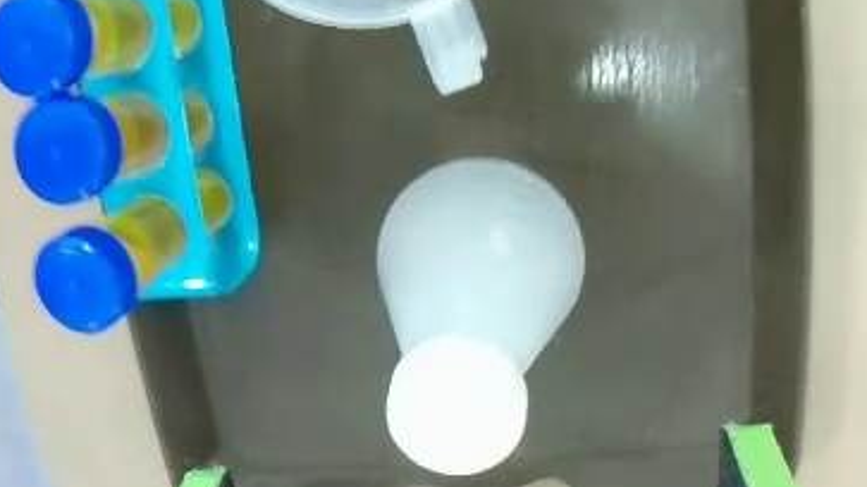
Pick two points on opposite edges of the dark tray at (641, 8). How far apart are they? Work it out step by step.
Real size: about 22.5 cm
Edges: (244, 106), (803, 106)
Size in the image = 803 - 244 = 559 px
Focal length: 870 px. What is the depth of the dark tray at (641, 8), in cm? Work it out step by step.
Depth = focal length * real size / size in the image = 870 * 22.5 / 559 = 35.0 cm
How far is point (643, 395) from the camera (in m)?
0.371
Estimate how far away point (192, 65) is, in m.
0.314
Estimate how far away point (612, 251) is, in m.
0.353
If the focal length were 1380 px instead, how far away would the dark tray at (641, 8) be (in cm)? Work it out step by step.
Depth = focal length * real size / size in the image = 1380 * 22.5 / 559 = 55.5 cm
